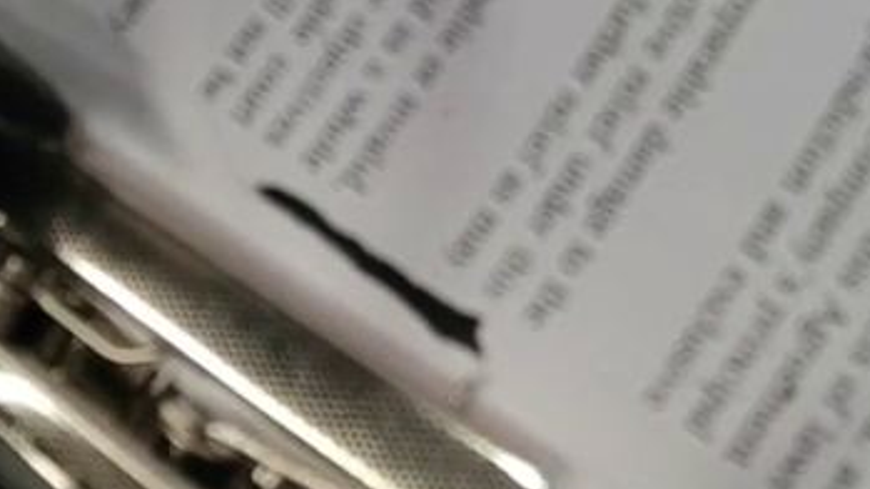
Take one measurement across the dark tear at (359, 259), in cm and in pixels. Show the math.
True size: about 2.6 cm
Endpoints: (259, 192), (480, 341)
Apparent size = sqrt((480 - 259)^2 + (341 - 192)^2) = 267 px
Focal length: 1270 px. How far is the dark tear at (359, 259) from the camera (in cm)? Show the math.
Distance from the camera = focal length * true size / apparent size = 1270 * 2.6 / 267 = 12.4 cm
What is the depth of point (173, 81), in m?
0.127
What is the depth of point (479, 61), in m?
0.120
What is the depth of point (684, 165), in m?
0.114
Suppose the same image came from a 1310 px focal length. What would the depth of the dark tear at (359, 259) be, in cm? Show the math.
Distance from the camera = focal length * true size / apparent size = 1310 * 2.6 / 267 = 12.8 cm
